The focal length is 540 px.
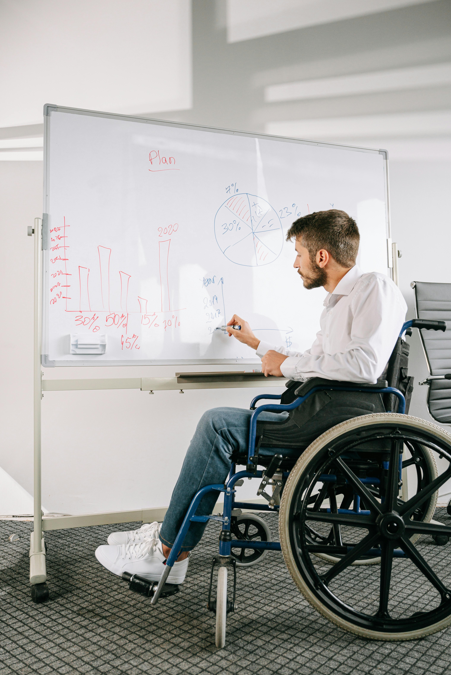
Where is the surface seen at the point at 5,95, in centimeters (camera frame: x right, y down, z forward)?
(-94, -104, 233)

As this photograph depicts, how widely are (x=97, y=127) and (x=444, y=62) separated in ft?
6.61

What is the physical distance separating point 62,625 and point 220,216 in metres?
1.43

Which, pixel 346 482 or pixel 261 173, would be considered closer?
pixel 346 482

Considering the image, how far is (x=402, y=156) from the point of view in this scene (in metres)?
2.75

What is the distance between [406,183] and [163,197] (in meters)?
1.43

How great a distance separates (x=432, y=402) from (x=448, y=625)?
1.21m

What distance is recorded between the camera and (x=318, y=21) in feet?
8.72

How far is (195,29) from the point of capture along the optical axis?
2.50 metres

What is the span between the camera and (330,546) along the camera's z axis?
1246 mm

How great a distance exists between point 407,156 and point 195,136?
1297mm

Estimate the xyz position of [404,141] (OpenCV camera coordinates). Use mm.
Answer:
(933, -1023, 2758)

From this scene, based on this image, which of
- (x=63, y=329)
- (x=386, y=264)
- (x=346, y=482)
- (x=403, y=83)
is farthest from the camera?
(x=403, y=83)

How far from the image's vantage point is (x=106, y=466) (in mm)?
2400

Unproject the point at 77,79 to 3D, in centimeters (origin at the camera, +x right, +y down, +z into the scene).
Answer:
(-65, -114, 237)

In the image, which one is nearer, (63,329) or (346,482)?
(346,482)

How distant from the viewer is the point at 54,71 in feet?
7.72

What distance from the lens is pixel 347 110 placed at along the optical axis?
2675mm

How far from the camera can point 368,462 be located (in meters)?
1.31

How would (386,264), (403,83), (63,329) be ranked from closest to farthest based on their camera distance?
(63,329) < (386,264) < (403,83)

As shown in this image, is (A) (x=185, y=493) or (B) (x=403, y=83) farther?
(B) (x=403, y=83)

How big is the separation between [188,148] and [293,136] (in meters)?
0.81

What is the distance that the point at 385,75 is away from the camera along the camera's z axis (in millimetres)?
2747
